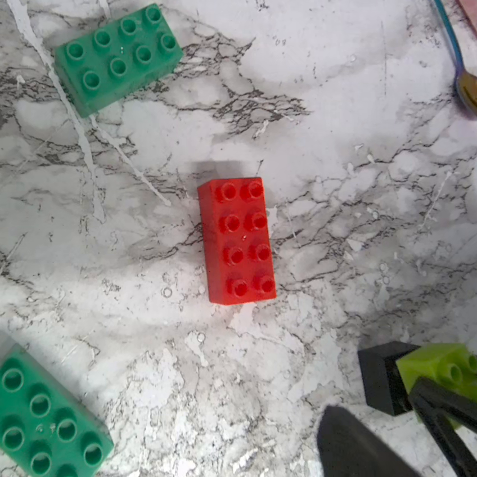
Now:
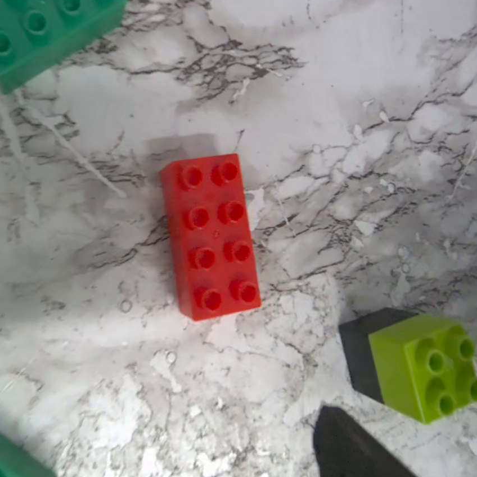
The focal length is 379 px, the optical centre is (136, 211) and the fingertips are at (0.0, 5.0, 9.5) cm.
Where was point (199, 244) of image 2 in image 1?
[230, 244]
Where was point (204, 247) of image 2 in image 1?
[235, 247]
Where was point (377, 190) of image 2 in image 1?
[365, 216]
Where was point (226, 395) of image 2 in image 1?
[243, 371]
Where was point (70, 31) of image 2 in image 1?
[141, 75]
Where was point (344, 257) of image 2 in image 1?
[338, 267]
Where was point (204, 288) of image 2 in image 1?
[233, 279]
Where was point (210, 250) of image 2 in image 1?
[239, 249]
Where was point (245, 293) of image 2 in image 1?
[265, 285]
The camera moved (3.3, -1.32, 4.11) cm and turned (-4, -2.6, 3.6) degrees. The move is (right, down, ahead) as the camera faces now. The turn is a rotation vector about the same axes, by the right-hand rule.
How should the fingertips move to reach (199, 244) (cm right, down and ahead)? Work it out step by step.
Same point in image 1: (230, 244)
Lens distortion: small
Without the rotation = (230, 244) rotated by (4, 2.6, -3.6) degrees = (249, 211)
Parallax in x = 249 - 199 = 50 px
Pixels from centre = 249 - 136 = 113 px
Depth = (focal length * move right - pixels from centre * move ahead) / parallax = (379 * 3.3 - 113 * 4.11) / 50 = (1250.7 - 464.43) / 50 = 786.27 / 50 = 15.7 cm
Right of the camera = (x - centre x) * depth / focal length = (199 - 136) * 15.7 / 379 = 2.6 cm
Down from the camera = (y - centre y) * depth / focal length = (244 - 211) * 15.7 / 379 = 1.4 cm
Offset = (right, down, depth) - fingertips = (2.6, 1.4, 15.7) - (0.0, 5.0, 9.5) = (2.6, -3.6, 6.2) cm
Between the fingers? no
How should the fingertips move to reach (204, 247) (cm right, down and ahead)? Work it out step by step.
Same point in image 1: (235, 247)
Lens distortion: small
Without the rotation = (235, 247) rotated by (4, 2.6, -3.6) degrees = (254, 214)
Parallax in x = 254 - 204 = 50 px
Pixels from centre = 254 - 136 = 118 px
Depth = (focal length * move right - pixels from centre * move ahead) / parallax = (379 * 3.3 - 118 * 4.11) / 50 = (1250.7 - 484.98) / 50 = 765.72 / 50 = 15.3 cm
Right of the camera = (x - centre x) * depth / focal length = (204 - 136) * 15.3 / 379 = 2.7 cm
Down from the camera = (y - centre y) * depth / focal length = (247 - 211) * 15.3 / 379 = 1.5 cm
Offset = (right, down, depth) - fingertips = (2.7, 1.5, 15.3) - (0.0, 5.0, 9.5) = (2.7, -3.5, 5.8) cm
Between the fingers? no
